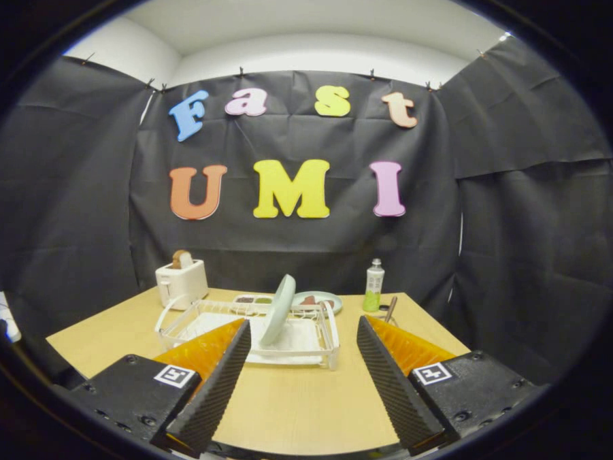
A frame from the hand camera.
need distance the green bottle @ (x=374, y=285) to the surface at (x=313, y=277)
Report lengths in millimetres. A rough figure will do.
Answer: 363 millimetres
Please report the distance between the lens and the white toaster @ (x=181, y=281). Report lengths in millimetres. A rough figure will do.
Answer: 627 millimetres
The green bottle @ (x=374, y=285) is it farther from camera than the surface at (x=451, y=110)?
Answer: no
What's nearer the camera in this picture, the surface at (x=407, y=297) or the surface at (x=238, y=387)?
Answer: the surface at (x=238, y=387)
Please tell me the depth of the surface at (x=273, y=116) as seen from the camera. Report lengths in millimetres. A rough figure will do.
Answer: 975 millimetres
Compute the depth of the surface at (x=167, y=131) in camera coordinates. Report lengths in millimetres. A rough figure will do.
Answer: 953 millimetres
